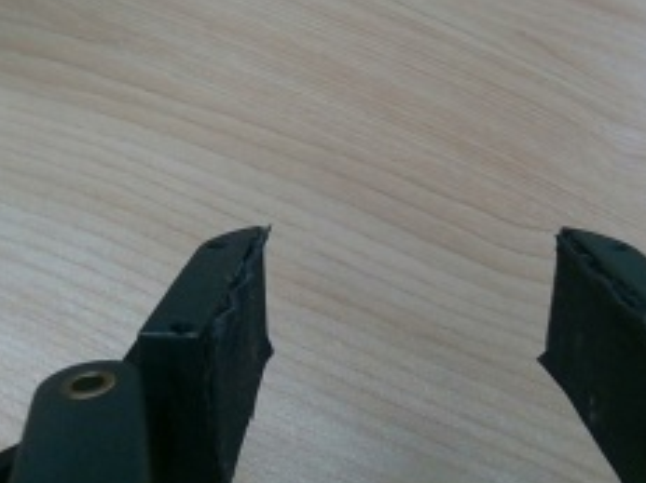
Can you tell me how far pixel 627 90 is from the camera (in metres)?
0.223

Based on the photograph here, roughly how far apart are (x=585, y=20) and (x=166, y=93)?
17.4 centimetres

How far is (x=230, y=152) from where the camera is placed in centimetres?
18.5

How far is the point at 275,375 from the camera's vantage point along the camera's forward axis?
14.5cm

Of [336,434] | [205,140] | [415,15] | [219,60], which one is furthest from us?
[415,15]

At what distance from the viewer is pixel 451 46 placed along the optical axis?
22.7 centimetres

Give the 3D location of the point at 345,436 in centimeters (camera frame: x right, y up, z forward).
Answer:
(0.5, -4.4, 13.8)

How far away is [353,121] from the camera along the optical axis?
19.8 cm

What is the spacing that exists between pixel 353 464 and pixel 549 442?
0.047 m

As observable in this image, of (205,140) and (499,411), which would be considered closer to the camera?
(499,411)

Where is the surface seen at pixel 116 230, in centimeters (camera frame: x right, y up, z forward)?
(-5.5, 0.3, 16.5)

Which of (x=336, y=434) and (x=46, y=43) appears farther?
(x=46, y=43)

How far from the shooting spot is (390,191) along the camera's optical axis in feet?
0.597

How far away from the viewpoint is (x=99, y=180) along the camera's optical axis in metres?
0.174

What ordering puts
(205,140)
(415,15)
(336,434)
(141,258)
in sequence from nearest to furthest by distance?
(336,434) < (141,258) < (205,140) < (415,15)

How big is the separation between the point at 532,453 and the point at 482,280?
0.156 ft

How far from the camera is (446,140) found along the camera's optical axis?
197 millimetres

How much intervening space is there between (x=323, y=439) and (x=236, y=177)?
8.0cm

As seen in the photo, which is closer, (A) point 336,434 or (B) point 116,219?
(A) point 336,434

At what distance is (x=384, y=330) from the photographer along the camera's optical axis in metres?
0.155

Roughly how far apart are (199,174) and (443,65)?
0.330 feet

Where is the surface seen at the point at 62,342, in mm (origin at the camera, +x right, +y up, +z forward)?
(-60, -23, 145)

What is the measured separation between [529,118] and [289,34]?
9.1cm
